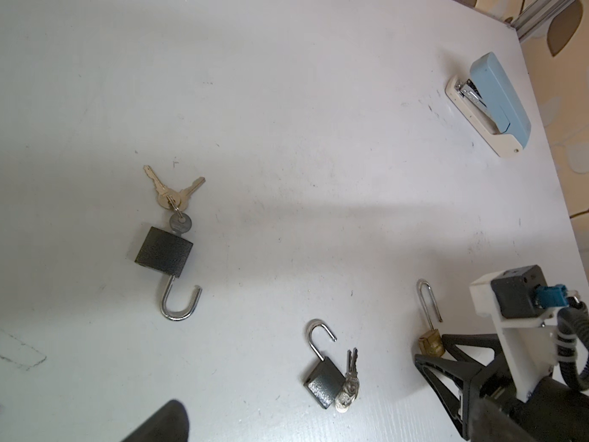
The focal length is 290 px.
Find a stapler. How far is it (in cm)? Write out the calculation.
Location: (482, 96)
Edges: (470, 73), (522, 149)
Apparent size = sqrt((522 - 470)^2 + (149 - 73)^2) = 92 px
True size: about 13.8 cm
Distance from the camera = focal length * true size / apparent size = 290 * 13.8 / 92 = 43.5 cm
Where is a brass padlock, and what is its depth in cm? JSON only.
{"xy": [431, 348], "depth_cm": 31.8}
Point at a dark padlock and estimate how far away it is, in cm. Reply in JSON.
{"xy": [324, 384], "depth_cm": 25.6}
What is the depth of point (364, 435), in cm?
27.4
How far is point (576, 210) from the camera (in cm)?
59.3
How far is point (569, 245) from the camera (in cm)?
52.3
